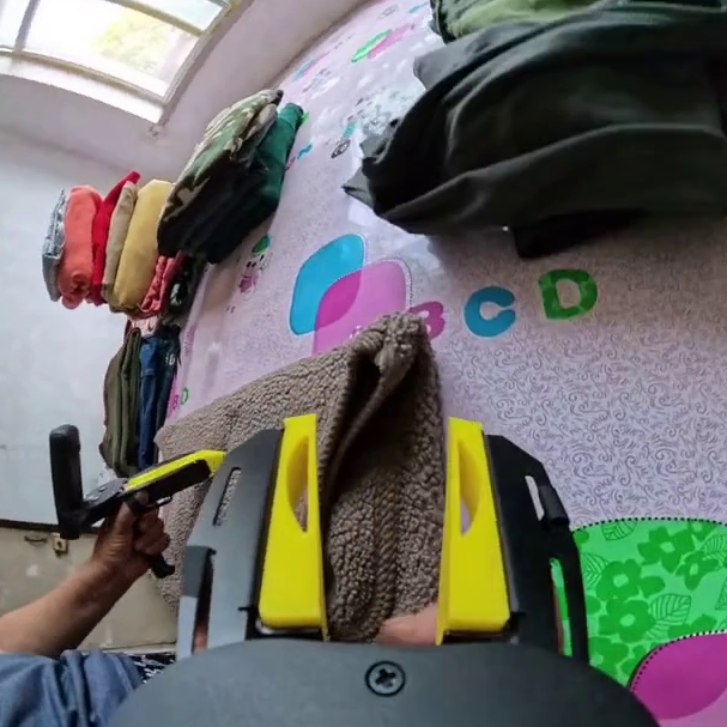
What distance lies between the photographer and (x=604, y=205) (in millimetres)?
164

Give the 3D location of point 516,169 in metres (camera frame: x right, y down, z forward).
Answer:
(0.089, -0.120, 0.176)

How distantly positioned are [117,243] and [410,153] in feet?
2.91

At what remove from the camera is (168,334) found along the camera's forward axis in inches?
33.52

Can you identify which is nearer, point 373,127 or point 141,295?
point 373,127

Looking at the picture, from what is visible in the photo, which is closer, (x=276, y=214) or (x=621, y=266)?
(x=621, y=266)

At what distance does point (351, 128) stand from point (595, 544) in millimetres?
638

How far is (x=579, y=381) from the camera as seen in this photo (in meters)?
0.19

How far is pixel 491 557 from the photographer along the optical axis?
63mm

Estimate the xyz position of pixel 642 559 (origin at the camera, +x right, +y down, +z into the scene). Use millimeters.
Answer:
(158, 103, 126)

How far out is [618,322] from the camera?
17.8cm

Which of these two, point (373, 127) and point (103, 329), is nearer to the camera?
point (373, 127)

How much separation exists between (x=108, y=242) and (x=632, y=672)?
1191mm

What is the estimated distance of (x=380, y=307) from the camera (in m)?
0.33

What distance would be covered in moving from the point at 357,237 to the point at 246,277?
0.29 meters

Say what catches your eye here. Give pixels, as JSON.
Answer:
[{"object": "brown vest", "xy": [388, 430]}]

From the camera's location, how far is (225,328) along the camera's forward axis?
591mm

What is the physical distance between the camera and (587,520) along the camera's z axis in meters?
0.16
